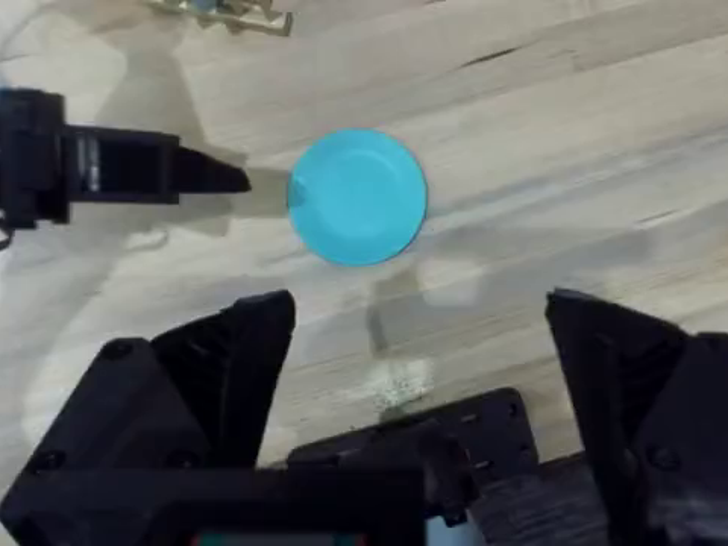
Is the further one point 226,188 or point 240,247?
point 240,247

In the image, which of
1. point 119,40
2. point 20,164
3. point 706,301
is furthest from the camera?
point 119,40

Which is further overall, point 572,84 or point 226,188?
point 572,84

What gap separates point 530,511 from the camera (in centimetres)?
118.4

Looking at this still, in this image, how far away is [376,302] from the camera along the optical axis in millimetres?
469

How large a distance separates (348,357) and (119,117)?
0.278 meters

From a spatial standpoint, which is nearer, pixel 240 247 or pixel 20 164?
pixel 20 164

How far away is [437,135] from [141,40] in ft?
0.859

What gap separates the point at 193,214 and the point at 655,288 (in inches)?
15.61

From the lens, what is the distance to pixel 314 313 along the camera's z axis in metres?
0.472

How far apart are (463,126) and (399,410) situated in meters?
0.246

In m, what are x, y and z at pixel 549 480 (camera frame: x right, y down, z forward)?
(0.406, 0.453, 1.185)

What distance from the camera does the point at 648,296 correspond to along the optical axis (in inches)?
17.87

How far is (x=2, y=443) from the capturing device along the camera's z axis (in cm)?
48.7

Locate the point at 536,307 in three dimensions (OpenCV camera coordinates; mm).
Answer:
(146, 29, 460)

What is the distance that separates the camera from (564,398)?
18.00 inches

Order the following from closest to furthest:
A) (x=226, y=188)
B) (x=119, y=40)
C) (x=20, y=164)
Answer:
1. (x=20, y=164)
2. (x=226, y=188)
3. (x=119, y=40)

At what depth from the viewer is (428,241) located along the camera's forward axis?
0.466m

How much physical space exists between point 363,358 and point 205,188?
0.207 m

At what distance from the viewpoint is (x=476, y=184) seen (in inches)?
18.29

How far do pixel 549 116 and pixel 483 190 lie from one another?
0.086 m

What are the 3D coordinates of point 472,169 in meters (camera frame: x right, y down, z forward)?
(0.093, -0.089, 0.465)

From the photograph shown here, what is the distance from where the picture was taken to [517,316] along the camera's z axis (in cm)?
46.1
